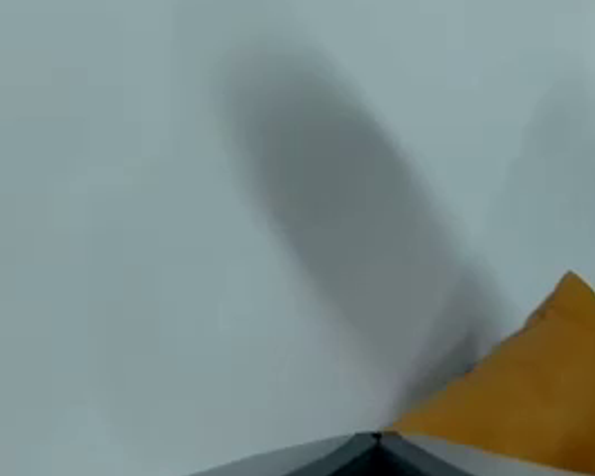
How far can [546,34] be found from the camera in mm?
648

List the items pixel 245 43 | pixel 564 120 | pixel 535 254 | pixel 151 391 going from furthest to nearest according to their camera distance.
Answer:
pixel 564 120
pixel 535 254
pixel 245 43
pixel 151 391

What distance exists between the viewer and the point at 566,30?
707 millimetres

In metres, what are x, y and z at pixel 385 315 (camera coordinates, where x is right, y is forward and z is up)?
(0.106, 0.401, -0.096)

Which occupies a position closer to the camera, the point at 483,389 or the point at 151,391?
the point at 483,389

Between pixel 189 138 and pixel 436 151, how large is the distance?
331 millimetres

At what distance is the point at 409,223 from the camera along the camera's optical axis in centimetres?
42.9

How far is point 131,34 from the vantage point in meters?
0.352

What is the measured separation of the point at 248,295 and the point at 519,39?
771 millimetres

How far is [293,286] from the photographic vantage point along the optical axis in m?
0.370

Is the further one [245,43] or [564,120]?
[564,120]

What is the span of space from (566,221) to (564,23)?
25.99 inches

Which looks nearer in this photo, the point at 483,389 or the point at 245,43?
the point at 483,389

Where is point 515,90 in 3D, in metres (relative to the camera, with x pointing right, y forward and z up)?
(0.413, 0.553, 0.303)

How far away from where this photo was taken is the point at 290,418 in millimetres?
346

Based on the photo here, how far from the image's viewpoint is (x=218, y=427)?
1.059 ft

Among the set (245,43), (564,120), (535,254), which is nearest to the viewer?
(245,43)

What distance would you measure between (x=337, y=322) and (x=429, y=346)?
0.473ft

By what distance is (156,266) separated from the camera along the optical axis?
32.9 centimetres

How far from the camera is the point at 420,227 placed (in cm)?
43.4

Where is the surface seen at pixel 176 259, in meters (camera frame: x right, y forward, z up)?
(-0.120, 0.337, -0.020)

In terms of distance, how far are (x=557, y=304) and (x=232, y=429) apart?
0.382 metres

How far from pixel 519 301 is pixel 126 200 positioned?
0.576 meters
